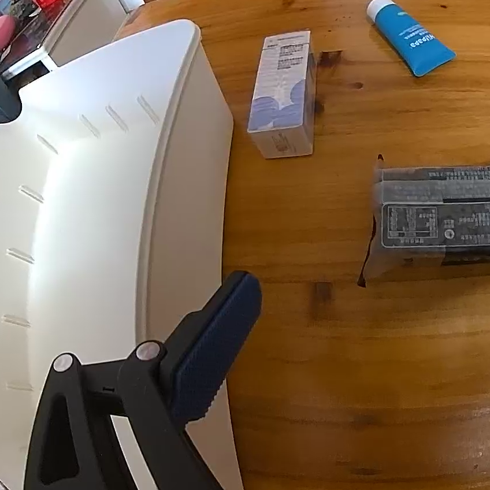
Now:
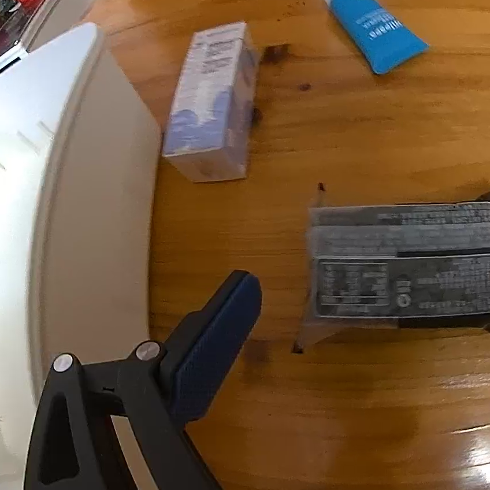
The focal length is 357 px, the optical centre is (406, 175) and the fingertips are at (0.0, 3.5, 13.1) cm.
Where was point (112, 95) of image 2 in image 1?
[205, 81]
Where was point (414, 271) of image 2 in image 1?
[456, 213]
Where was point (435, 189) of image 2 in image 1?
[465, 162]
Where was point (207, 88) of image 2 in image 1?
[284, 80]
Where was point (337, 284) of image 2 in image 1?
[400, 222]
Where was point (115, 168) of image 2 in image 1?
[206, 140]
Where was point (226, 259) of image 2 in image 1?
[296, 215]
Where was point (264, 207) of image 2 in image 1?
[329, 176]
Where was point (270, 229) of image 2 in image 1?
[335, 193]
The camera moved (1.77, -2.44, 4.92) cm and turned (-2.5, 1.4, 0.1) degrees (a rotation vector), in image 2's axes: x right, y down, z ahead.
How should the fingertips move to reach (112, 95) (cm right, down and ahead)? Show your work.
Same point in image 1: (205, 81)
Lens distortion: too large to triangulate
Estimated depth ≈ 12.3 cm
Right of the camera ≈ -14.0 cm
Down from the camera ≈ -3.8 cm
Offset = (right, down, depth) − fingertips = (-14.0, -3.8, 12.3) − (0.0, 3.5, 13.1) = (-14.0, -7.3, -0.8) cm
Would closing now pinch that exact spot? no
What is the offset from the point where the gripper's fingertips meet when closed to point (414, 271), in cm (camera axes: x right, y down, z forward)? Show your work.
Same point in image 1: (456, 213)
Lens distortion: small
Corrected for the turn = (456, 213) rotated by (2.5, -1.4, -0.1) degrees = (447, 197)
Parallax in y = 197 − 271 = -74 px
Pixels from centre = 197 − 175 = 22 px
Depth = (focal length × move down − pixels from centre × move ahead) ÷ parallax = (357 × (-2.44) − 22 × 4.92) ÷ (-74) = (-871.08 − 108.24) ÷ (-74) = -979.32 ÷ (-74) = 13.2 cm
Right of the camera = (x − centre x) × depth ÷ focal length = (414 − 406) × 13.2 ÷ 357 = 0.3 cm
Down from the camera = (y − centre y) × depth ÷ focal length = (271 − 175) × 13.2 ÷ 357 = 3.5 cm
Offset = (right, down, depth) − fingertips = (0.3, 3.5, 13.2) − (0.0, 3.5, 13.1) = (0.3, 0.0, 0.1) cm
Would closing now pinch that exact spot? yes
